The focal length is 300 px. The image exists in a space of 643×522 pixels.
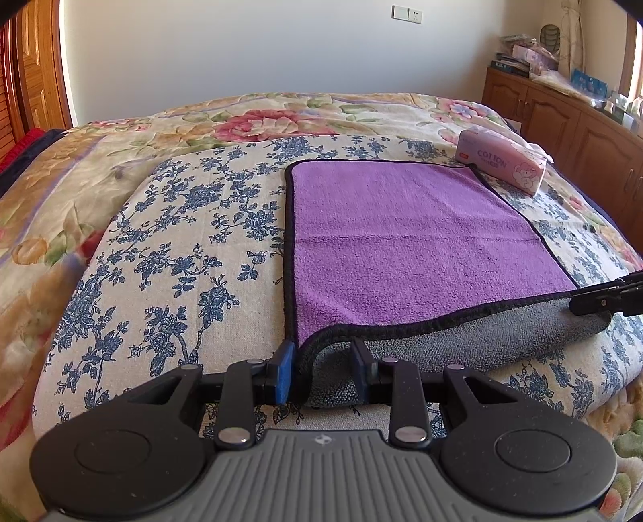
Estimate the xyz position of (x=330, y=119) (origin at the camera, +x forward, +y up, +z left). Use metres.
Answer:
(0.636, 0.375, -0.015)

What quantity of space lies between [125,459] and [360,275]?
19.9 centimetres

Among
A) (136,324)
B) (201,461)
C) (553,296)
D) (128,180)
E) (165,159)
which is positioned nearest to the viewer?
(201,461)

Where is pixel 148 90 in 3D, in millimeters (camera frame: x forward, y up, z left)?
(1173, 1021, 957)

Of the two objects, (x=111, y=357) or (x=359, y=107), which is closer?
(x=111, y=357)

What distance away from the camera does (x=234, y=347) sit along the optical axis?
0.178 meters

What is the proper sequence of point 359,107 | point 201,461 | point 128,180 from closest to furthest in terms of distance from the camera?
1. point 201,461
2. point 128,180
3. point 359,107

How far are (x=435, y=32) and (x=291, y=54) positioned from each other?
827mm

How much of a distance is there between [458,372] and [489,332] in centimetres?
10.6

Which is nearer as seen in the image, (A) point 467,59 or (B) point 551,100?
(B) point 551,100

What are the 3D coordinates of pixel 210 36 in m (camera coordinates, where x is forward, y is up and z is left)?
(1.054, 1.220, 0.577)

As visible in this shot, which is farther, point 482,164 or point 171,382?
point 482,164

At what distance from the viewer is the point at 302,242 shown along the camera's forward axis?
25.2 cm

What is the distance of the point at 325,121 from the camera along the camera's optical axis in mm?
622

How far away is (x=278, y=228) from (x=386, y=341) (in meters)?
0.158

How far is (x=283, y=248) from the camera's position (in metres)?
0.251

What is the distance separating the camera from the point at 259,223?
0.912 feet

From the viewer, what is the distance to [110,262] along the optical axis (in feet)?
0.760

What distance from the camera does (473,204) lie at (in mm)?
329

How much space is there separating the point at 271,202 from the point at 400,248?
14.6cm

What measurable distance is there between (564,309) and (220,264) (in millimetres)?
297

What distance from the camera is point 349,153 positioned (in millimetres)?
432

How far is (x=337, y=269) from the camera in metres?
0.228
